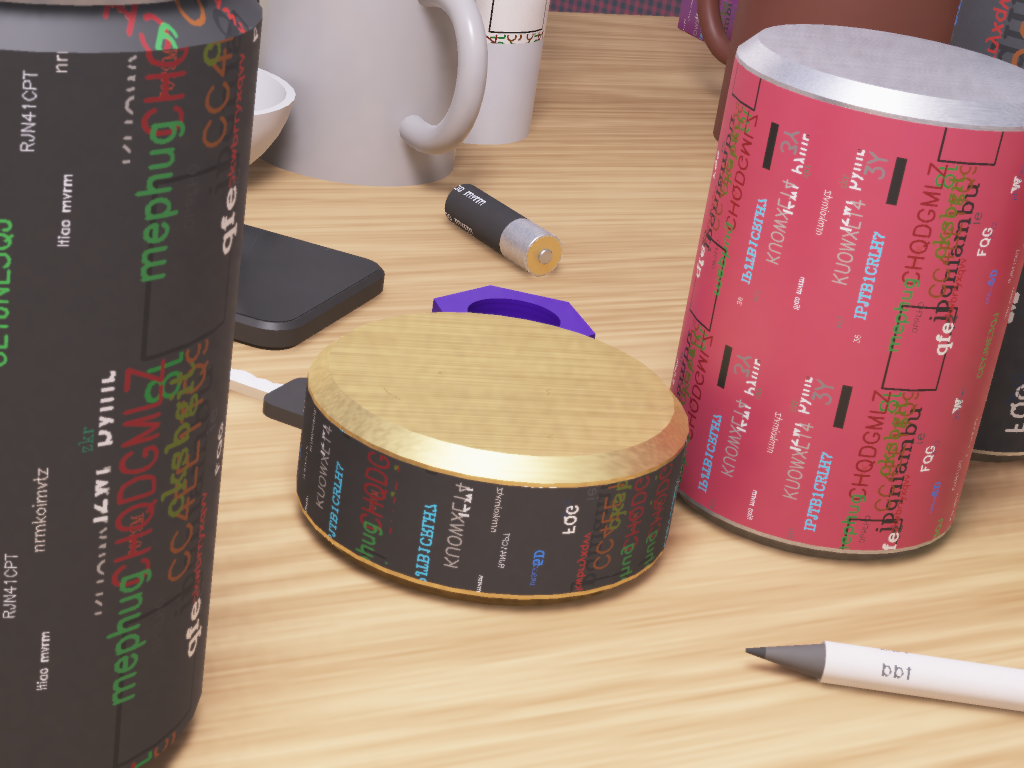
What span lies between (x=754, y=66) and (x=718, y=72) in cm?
49.6

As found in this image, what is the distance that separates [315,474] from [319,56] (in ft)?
0.865

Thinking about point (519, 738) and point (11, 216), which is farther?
point (519, 738)

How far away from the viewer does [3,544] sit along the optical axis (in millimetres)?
261

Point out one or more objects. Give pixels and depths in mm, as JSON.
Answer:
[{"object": "can", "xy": [850, 288], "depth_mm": 384}, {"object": "battery", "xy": [503, 230], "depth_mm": 568}]

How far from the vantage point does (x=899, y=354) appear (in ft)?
1.278

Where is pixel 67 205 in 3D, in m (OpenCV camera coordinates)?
(-0.061, -0.024, 0.243)

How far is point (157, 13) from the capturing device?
0.805 ft

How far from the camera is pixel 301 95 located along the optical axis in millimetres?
616

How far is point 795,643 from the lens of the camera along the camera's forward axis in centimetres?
37.6

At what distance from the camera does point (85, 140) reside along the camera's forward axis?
241mm

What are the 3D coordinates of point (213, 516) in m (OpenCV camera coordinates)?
(-0.050, 0.022, 0.298)

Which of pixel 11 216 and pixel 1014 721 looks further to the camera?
pixel 1014 721

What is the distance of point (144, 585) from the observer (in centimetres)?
28.0

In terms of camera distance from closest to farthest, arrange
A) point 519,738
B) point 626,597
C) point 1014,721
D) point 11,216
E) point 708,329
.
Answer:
1. point 11,216
2. point 519,738
3. point 1014,721
4. point 626,597
5. point 708,329

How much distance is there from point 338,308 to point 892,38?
0.557ft

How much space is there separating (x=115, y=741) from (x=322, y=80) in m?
0.361

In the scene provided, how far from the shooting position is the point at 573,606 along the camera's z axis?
0.377 meters
